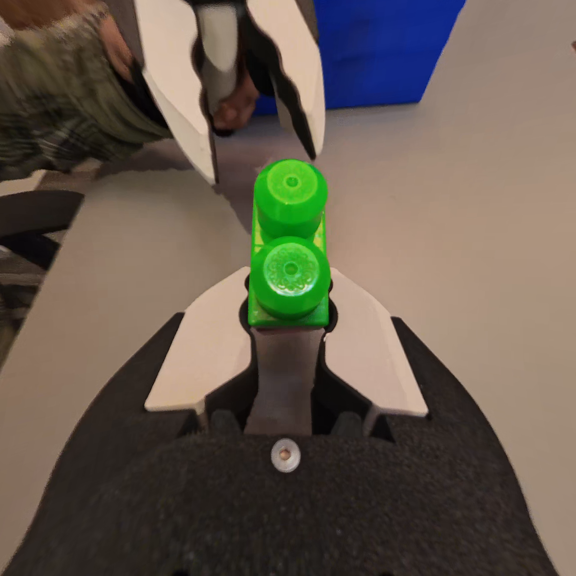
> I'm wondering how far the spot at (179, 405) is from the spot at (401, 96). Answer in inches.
14.3 in
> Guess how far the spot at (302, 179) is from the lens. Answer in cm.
8.4 cm
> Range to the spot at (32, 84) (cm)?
20.4 cm
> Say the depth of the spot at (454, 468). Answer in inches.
2.0 in
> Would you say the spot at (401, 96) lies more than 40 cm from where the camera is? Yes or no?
no
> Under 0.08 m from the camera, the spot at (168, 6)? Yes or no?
no
